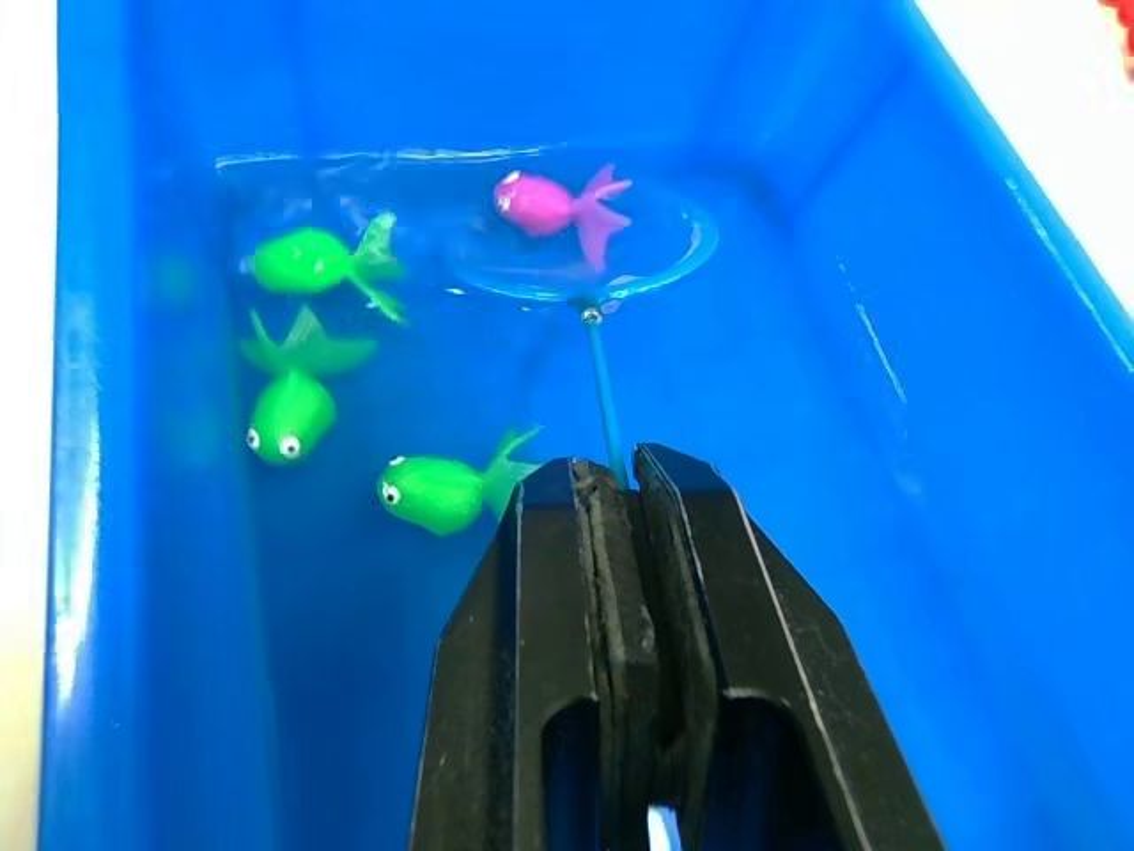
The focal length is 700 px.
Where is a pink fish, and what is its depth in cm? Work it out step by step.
Position in the image: (534, 202)
Endpoints: (516, 170), (622, 228)
Size in pixels = sqrt((622 - 516)^2 + (228 - 170)^2) = 121 px
Physical size: about 3.6 cm
Depth = focal length * physical size / size in pixels = 700 * 3.6 / 121 = 20.8 cm
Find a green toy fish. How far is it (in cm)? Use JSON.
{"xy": [293, 415], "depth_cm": 16.0}
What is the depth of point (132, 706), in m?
0.082
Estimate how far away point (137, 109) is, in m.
0.128
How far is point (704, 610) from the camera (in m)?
0.062
